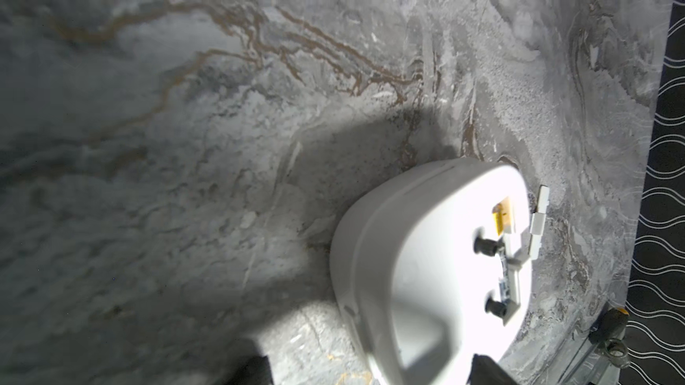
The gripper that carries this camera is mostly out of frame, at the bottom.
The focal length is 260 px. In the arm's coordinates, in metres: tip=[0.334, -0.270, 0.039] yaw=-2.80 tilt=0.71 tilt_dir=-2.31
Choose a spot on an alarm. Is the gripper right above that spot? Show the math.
Alarm: pixel (417, 286)
Spot straight below the gripper: (372, 373)
Gap right in the image ≈ 0.007 m
Gap up in the image ≈ 0.034 m
Image right, in the arm's axes = (cos(yaw), sin(yaw)) = (cos(-2.80), sin(-2.80)) = (-0.942, -0.335)
Image up, in the arm's axes = (-sin(yaw), cos(yaw)) = (0.335, -0.942)
Move = gap right × image right + gap up × image up = 0.007 × (-0.942, -0.335) + 0.034 × (0.335, -0.942) = (0.005, -0.034) m
New position = tip + move = (0.334, -0.270) + (0.005, -0.034) = (0.339, -0.304) m
Length of the move = √(0.005² + (-0.034)²) = 0.034 m
Lined up (within 0.02 m)? 0.034 ≥ 0.02, so no
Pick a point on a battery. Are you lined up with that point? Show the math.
Battery: pixel (502, 217)
Spot straight below the gripper: (372, 373)
Gap right in the image ≈ 0.055 m
Gap up in the image ≈ 0.050 m
Image right, in the arm's axes = (cos(yaw), sin(yaw)) = (cos(-2.80), sin(-2.80)) = (-0.942, -0.335)
Image up, in the arm's axes = (-sin(yaw), cos(yaw)) = (0.335, -0.942)
Move = gap right × image right + gap up × image up = 0.055 × (-0.942, -0.335) + 0.050 × (0.335, -0.942) = (-0.035, -0.066) m
New position = tip + move = (0.334, -0.270) + (-0.035, -0.066) = (0.299, -0.336) m
Length of the move = √((-0.035)² + (-0.066)²) = 0.075 m
Lined up (within 0.02 m)? 0.075 ≥ 0.02, so no
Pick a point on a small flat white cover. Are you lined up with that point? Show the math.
Small flat white cover: pixel (539, 217)
Spot straight below the gripper: (372, 373)
Gap right in the image ≈ 0.183 m
Gap up in the image ≈ 0.036 m
Image right, in the arm's axes = (cos(yaw), sin(yaw)) = (cos(-2.80), sin(-2.80)) = (-0.942, -0.335)
Image up, in the arm's axes = (-sin(yaw), cos(yaw)) = (0.335, -0.942)
Move = gap right × image right + gap up × image up = 0.183 × (-0.942, -0.335) + 0.036 × (0.335, -0.942) = (-0.160, -0.095) m
New position = tip + move = (0.334, -0.270) + (-0.160, -0.095) = (0.174, -0.365) m
Length of the move = √((-0.160)² + (-0.095)²) = 0.186 m
Lined up (within 0.02 m)? 0.186 ≥ 0.02, so no
